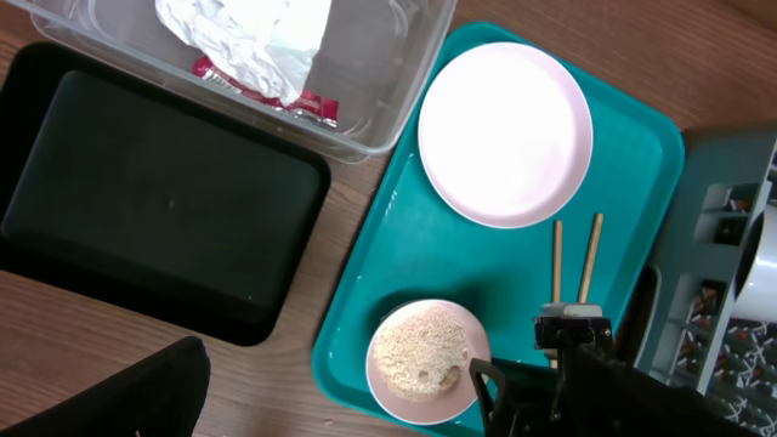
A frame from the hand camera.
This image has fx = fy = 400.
Swinging the camera to the right, is the black tray located at (163,200) lost from view earlier or later than the middle of the current shot?
Options: earlier | later
earlier
Would the test x < width / 2 evaluate to true for the black tray located at (163,200)?
Options: yes | no
yes
